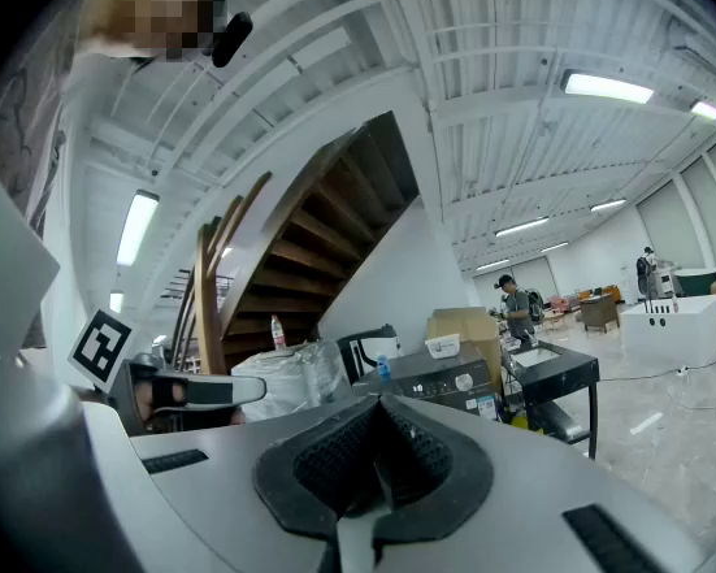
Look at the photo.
Operator: i need the depth for the point at x=268, y=309
Answer in a sentence.
Robot: It's about 1.74 meters away.
Operator: What distance is there between the point at x=229, y=209 and the point at x=497, y=213? Tell me briefly.
Robot: Approximately 4.08 meters.
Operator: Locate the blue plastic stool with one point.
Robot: I don't see any blue plastic stool in this image.
